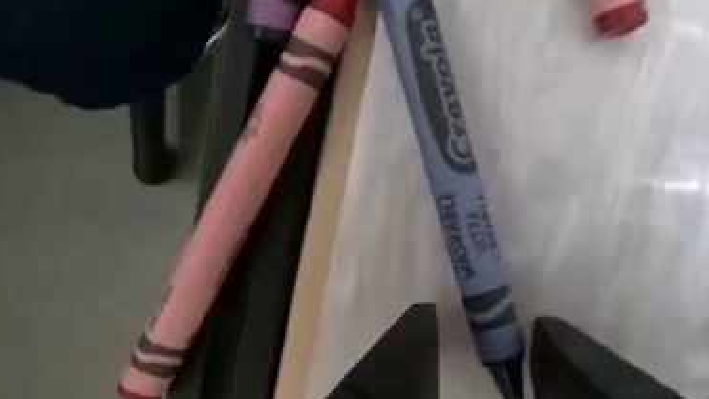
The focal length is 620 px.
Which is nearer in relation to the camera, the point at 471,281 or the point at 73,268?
the point at 471,281

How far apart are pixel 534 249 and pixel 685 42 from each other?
43 mm

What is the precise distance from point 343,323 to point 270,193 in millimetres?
26

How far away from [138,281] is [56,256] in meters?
0.13

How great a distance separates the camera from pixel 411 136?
10.7cm

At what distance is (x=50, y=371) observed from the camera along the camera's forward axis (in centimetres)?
96.9

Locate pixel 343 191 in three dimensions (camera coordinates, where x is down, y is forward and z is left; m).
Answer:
(-0.001, 0.107, 0.002)

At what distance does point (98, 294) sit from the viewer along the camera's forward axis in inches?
37.46

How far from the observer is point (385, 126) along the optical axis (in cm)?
10.6

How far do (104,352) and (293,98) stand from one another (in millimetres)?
947

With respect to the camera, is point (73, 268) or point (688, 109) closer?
point (688, 109)

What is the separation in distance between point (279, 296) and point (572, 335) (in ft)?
0.16

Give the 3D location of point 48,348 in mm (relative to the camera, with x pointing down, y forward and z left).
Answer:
(222, 970, 446)

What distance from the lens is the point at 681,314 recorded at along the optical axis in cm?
9.9

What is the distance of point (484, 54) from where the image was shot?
4.08 inches

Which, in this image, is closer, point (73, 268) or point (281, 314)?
point (281, 314)

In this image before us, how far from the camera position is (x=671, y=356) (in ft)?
0.33

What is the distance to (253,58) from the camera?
10.9 cm

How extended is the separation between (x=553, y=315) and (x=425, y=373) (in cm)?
3.1

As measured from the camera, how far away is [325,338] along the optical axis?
0.364 ft

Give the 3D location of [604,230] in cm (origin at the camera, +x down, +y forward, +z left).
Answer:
(0.5, 10.1, -4.2)
